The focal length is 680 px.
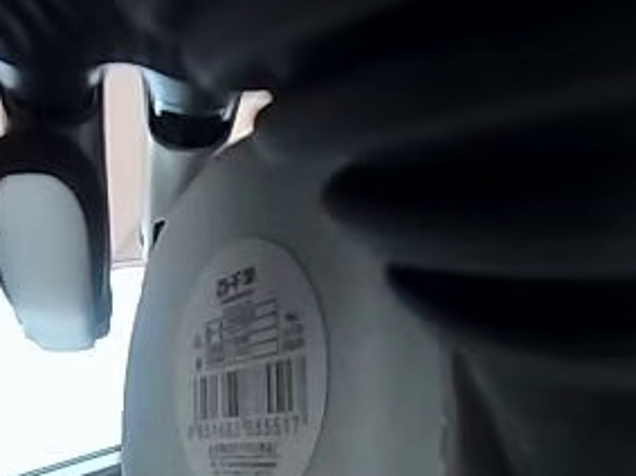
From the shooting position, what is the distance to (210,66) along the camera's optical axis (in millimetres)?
74

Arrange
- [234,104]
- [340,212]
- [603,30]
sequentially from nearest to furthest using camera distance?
1. [603,30]
2. [340,212]
3. [234,104]

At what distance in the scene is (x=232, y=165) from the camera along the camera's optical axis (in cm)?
11.0

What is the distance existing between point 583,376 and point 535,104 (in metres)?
0.03

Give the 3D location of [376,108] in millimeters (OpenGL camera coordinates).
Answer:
(5, 11, -64)

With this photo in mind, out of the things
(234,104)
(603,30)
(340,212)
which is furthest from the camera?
(234,104)

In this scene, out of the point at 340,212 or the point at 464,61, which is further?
the point at 340,212

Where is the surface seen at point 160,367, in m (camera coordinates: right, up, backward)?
(-0.029, -0.024, -0.121)

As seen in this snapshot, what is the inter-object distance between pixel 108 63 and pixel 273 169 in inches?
1.05

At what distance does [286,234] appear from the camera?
3.83 inches

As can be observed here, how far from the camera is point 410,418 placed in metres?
0.08

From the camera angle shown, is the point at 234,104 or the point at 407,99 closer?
the point at 407,99

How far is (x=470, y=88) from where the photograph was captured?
0.190 ft

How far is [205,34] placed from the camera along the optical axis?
7.0 cm

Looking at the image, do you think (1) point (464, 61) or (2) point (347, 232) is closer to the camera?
(1) point (464, 61)

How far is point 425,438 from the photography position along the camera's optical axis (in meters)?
0.07

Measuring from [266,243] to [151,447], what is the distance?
0.05m

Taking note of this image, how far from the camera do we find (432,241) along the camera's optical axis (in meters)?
0.07

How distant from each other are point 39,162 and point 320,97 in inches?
2.06

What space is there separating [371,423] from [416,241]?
0.03 m

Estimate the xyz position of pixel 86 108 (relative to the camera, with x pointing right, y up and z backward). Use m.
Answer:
(-0.033, 0.018, -0.098)

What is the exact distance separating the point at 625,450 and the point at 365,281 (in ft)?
0.11

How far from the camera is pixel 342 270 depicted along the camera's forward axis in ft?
0.29
